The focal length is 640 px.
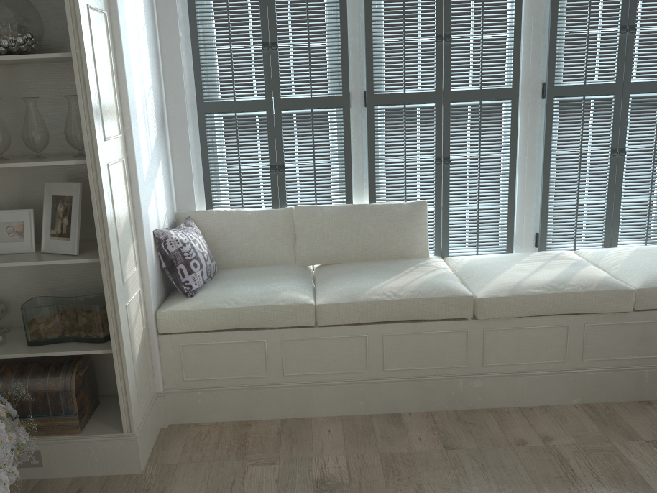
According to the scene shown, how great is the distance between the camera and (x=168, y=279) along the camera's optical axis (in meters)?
3.42

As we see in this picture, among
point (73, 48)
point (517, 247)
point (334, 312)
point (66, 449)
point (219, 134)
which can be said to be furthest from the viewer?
point (517, 247)

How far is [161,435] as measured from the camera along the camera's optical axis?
10.3ft

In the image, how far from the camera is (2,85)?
2.76 meters

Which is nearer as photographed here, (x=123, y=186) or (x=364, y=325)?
(x=123, y=186)

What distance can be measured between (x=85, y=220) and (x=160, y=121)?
2.58 ft

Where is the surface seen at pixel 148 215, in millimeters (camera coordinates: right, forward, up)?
(-869, 3058, 147)

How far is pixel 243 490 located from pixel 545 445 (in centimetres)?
138

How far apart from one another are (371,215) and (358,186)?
0.73 feet

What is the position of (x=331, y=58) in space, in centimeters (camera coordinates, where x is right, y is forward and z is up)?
(1, 362, 106)

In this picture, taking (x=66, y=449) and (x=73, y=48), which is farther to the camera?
(x=66, y=449)

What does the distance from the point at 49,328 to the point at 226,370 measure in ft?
2.81

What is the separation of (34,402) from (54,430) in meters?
0.15

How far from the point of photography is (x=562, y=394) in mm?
3273

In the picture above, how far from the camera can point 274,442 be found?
303 cm

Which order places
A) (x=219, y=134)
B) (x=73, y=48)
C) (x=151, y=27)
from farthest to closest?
(x=219, y=134) → (x=151, y=27) → (x=73, y=48)

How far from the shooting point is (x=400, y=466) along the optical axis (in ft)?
9.19

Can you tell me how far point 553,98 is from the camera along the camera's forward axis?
3655 mm

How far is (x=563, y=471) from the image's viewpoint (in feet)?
8.94

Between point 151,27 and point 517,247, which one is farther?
point 517,247

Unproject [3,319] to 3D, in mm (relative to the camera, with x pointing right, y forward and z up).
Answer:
(-1559, 3013, -350)

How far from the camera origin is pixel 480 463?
9.18ft

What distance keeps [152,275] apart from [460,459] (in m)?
1.67
